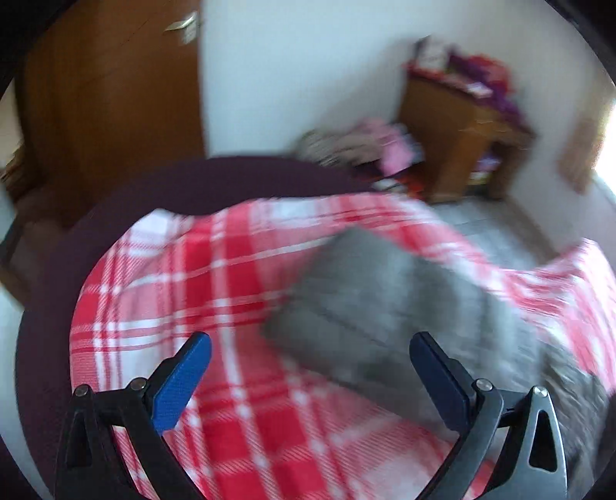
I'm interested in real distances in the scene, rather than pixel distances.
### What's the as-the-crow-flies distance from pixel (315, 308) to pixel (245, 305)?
2.2 in

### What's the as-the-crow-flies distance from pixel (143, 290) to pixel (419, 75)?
64.1 in

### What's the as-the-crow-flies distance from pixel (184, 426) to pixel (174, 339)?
2.7 in

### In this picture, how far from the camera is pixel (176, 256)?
8.2 in

